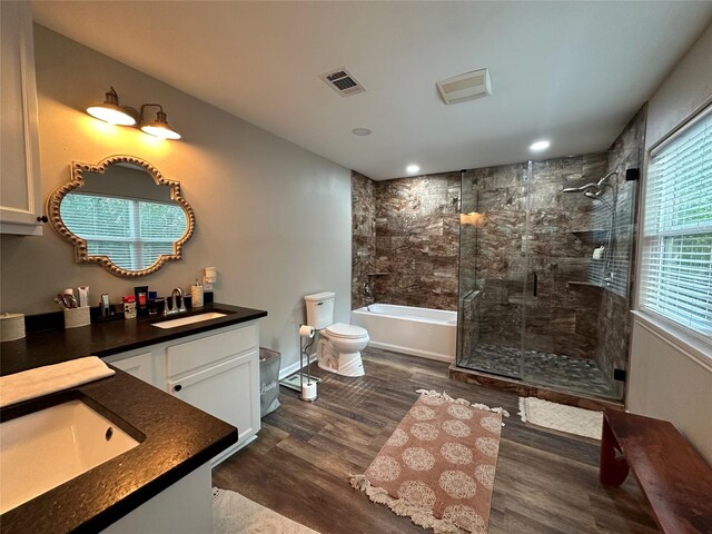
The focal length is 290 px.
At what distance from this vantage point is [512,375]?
117 inches

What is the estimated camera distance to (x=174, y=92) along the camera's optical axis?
6.73 ft

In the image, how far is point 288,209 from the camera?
120 inches

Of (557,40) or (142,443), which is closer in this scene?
(142,443)

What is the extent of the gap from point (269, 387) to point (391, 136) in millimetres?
2527

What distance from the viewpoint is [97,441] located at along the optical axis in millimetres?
781

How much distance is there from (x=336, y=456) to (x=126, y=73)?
279cm

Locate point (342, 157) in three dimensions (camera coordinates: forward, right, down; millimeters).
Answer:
(3500, -167, -1314)

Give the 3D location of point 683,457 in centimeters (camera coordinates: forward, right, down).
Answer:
(133, 150, 87)

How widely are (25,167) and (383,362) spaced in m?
3.27

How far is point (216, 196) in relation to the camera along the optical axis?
2357mm

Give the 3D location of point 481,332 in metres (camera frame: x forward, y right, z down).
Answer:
(3.80, 1.63, 0.85)

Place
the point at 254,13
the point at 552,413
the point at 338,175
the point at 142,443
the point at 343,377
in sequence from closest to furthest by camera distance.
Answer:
the point at 142,443 < the point at 254,13 < the point at 552,413 < the point at 343,377 < the point at 338,175

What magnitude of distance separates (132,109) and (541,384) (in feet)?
12.9

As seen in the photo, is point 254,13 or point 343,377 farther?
point 343,377

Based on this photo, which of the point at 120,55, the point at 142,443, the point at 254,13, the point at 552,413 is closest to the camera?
the point at 142,443

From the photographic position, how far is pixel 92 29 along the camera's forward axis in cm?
152

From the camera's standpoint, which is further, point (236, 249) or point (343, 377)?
point (343, 377)

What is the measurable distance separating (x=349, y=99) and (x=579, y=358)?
12.7 feet

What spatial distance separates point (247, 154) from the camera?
2.58 meters

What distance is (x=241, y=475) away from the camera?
178 centimetres

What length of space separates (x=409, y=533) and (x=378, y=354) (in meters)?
2.35

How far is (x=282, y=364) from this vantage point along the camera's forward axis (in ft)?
9.96
